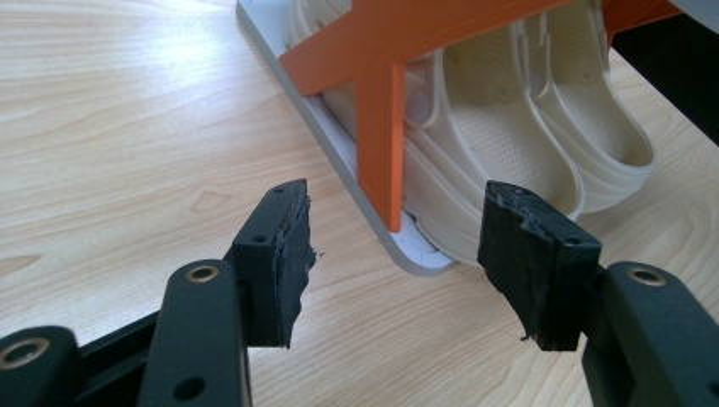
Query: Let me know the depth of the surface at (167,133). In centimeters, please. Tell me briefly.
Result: The distance from the camera to the surface at (167,133) is 20.5 centimeters.
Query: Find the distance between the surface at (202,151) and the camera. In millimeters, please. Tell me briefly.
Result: The camera sees the surface at (202,151) at a depth of 207 millimeters.
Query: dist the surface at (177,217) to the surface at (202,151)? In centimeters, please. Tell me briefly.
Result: Between the surface at (177,217) and the surface at (202,151), the distance is 4.4 centimeters.
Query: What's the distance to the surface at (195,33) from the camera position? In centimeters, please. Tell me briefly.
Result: The estimated depth of the surface at (195,33) from the camera is 25.4 centimeters.
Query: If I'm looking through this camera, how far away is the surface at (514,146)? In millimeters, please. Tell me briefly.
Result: Along the camera's viewing axis, the surface at (514,146) is 223 millimeters out.
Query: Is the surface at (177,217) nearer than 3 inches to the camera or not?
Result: No.
